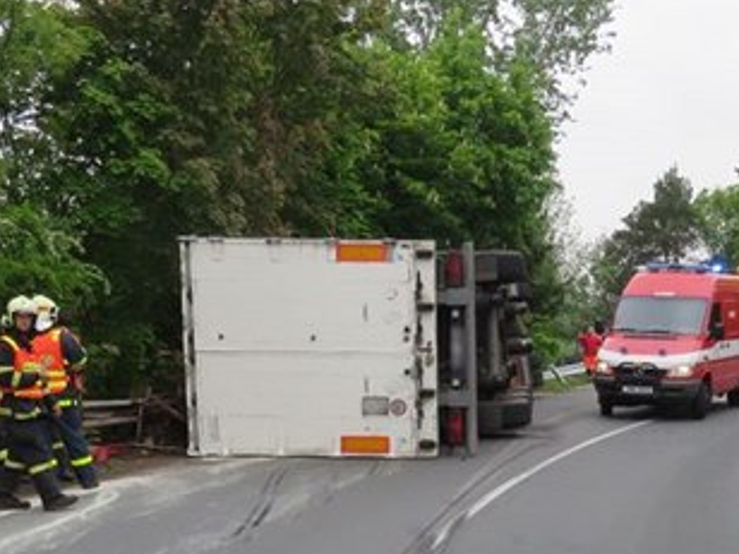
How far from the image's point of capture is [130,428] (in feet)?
49.6

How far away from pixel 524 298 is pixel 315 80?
5.55 m

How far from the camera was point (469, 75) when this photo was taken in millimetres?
26422

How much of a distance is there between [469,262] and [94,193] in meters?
5.36

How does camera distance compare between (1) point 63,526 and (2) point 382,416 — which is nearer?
(1) point 63,526

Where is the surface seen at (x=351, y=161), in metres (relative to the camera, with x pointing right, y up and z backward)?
(-0.33, 2.08, -22.50)

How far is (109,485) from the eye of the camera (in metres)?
11.6

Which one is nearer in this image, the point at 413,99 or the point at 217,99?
the point at 217,99

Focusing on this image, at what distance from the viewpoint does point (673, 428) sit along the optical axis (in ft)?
61.9

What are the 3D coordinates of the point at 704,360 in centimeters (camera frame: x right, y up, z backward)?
(538, -135, -2023)

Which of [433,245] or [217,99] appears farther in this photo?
[217,99]

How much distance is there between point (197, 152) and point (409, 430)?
5560mm

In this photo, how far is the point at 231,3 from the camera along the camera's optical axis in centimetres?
1715

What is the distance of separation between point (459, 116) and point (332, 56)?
21.4 ft

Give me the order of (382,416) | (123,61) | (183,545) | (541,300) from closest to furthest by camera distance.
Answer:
(183,545)
(382,416)
(123,61)
(541,300)

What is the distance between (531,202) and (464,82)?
2.93 m

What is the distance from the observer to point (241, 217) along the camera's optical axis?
57.8ft

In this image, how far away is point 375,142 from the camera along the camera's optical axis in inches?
939

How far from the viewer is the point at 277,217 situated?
1914 cm

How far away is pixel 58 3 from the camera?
16.4m

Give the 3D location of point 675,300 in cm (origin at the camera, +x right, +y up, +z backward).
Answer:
(512, -40, -2104)

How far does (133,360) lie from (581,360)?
64.9 ft

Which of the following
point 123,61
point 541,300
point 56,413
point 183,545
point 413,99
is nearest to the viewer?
point 183,545
